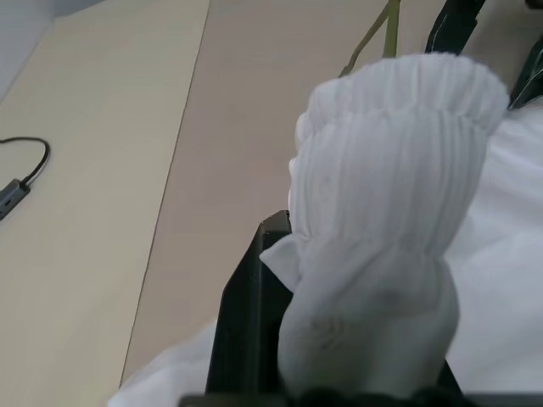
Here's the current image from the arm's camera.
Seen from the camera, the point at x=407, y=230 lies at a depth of 0.067 meters.
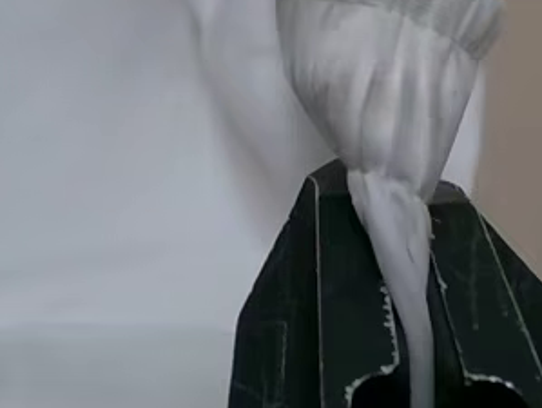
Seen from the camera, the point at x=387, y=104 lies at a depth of 0.071 meters.
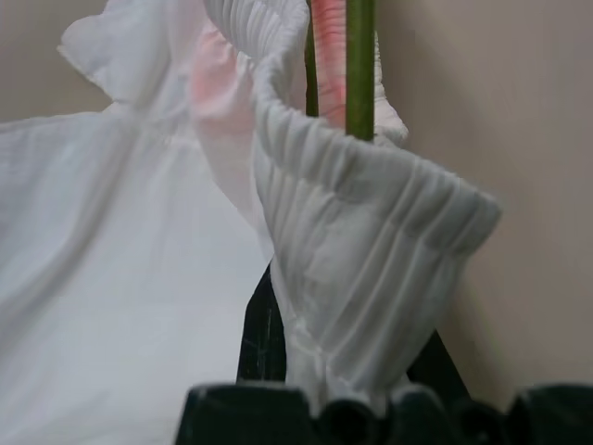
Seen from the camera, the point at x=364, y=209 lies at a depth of 0.070 meters.
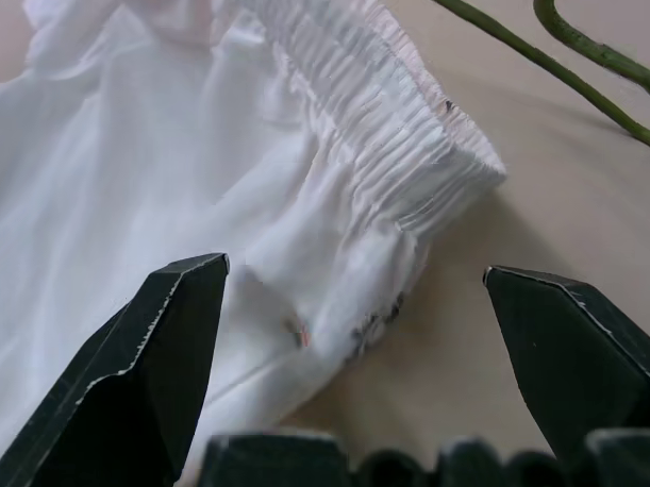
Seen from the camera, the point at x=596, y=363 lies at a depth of 0.064 meters.
